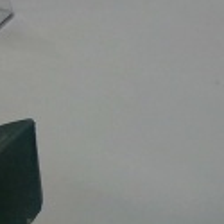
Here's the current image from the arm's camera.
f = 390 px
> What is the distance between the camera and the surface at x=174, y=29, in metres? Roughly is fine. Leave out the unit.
0.29
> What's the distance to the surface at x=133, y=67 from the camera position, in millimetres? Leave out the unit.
263
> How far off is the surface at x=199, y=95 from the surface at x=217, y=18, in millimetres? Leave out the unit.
87
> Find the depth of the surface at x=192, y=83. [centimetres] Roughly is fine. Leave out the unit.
25
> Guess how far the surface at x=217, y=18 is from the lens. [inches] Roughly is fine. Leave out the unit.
12
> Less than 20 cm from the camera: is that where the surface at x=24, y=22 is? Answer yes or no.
No
